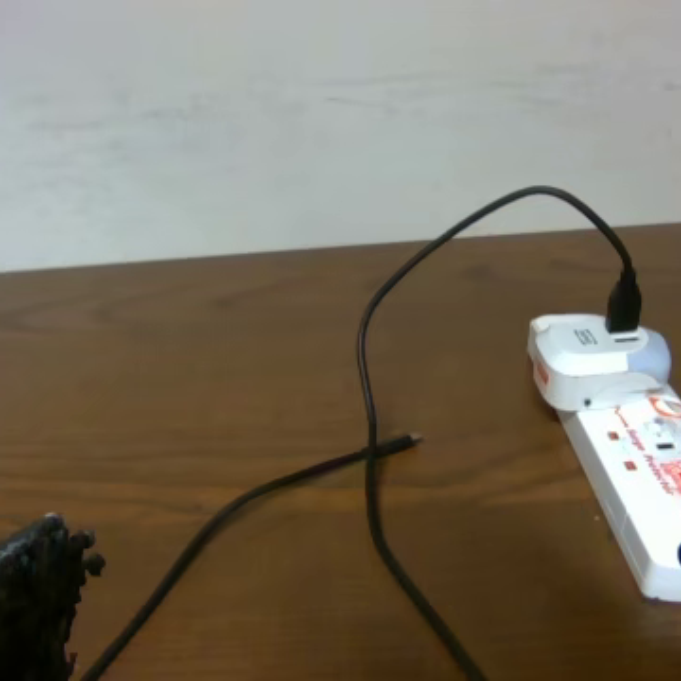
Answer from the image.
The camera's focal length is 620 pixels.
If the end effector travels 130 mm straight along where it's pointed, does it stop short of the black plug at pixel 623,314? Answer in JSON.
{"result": true}
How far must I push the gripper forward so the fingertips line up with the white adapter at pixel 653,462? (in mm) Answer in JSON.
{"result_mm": 172}
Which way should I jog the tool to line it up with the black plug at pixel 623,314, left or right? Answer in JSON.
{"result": "right"}
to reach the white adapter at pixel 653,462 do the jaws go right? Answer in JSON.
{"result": true}
